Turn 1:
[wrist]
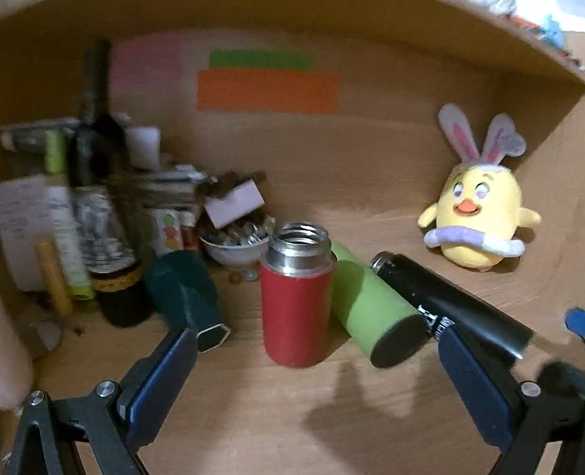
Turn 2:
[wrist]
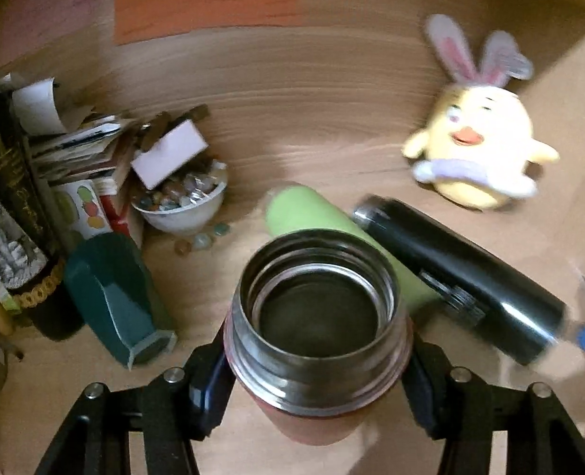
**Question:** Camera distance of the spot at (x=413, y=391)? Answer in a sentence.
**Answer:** The distance between the lens and the spot at (x=413, y=391) is 7.7 cm.

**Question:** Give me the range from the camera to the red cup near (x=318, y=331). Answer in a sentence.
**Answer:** The red cup near (x=318, y=331) appears at a camera distance of 8.9 cm.

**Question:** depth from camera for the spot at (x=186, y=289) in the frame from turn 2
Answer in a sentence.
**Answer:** Along the camera's viewing axis, the spot at (x=186, y=289) in the frame from turn 2 is 25.5 cm out.

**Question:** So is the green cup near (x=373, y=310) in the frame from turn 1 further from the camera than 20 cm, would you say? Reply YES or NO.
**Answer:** YES.

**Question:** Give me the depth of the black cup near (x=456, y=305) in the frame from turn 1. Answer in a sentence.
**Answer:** The black cup near (x=456, y=305) in the frame from turn 1 is at a depth of 25.6 cm.

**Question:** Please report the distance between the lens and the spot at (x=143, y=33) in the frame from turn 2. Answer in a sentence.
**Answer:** The range from the camera to the spot at (x=143, y=33) in the frame from turn 2 is 22.9 cm.

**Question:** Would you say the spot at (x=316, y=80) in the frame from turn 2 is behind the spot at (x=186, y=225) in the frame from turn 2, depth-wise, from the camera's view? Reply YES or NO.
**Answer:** YES.

